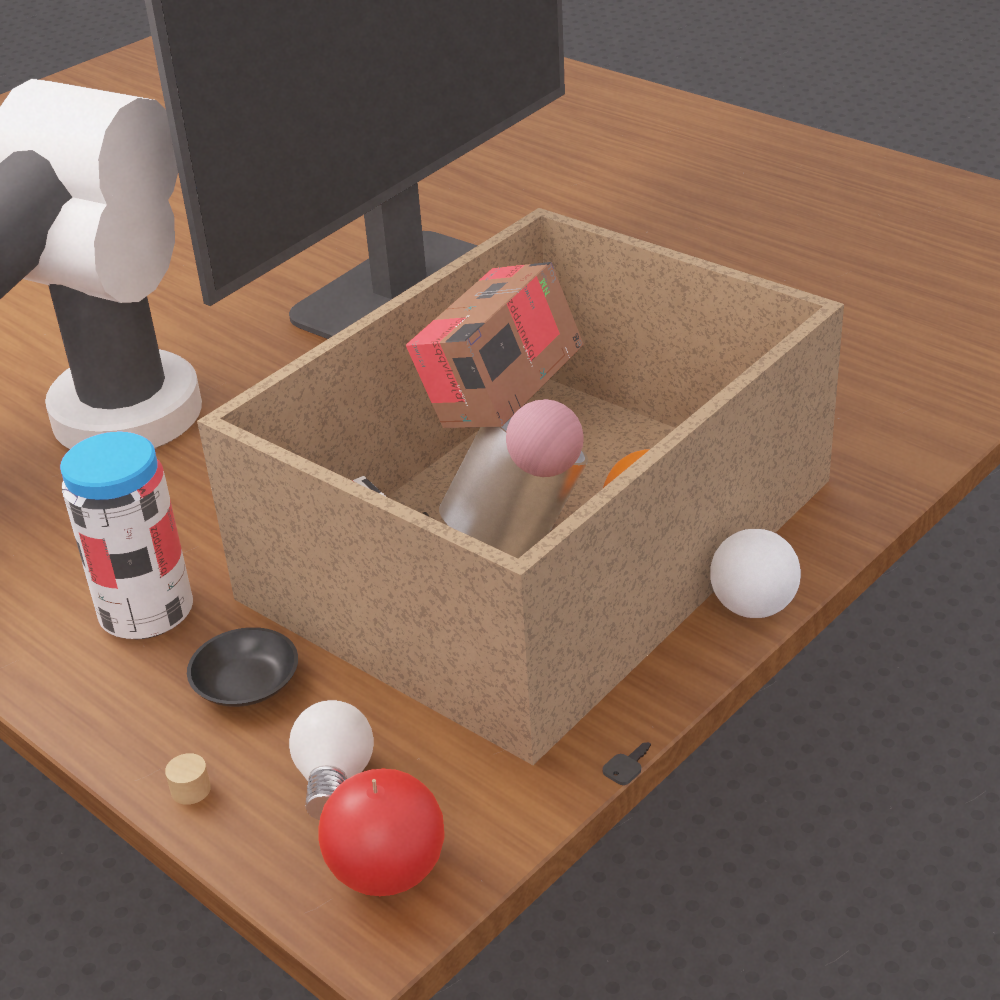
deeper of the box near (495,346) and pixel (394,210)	pixel (394,210)
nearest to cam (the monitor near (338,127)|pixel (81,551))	pixel (81,551)
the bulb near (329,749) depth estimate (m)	1.04
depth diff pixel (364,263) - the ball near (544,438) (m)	0.52
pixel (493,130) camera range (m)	1.61
